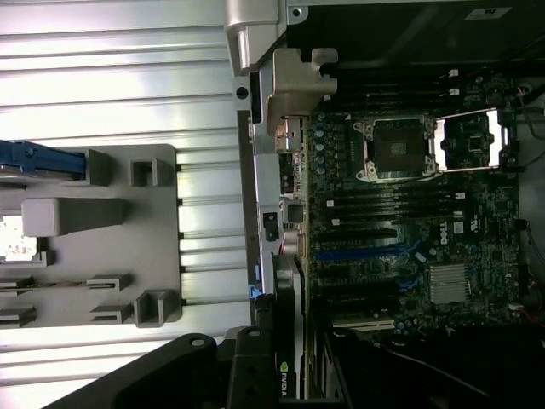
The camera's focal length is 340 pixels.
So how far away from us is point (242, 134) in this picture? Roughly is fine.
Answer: 376 mm
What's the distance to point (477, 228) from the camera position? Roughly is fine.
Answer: 391 mm
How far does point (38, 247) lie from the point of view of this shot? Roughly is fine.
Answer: 372 mm
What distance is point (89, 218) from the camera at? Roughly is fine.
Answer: 307 mm
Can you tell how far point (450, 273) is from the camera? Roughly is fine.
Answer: 385 mm
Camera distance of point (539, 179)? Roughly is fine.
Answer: 397 mm
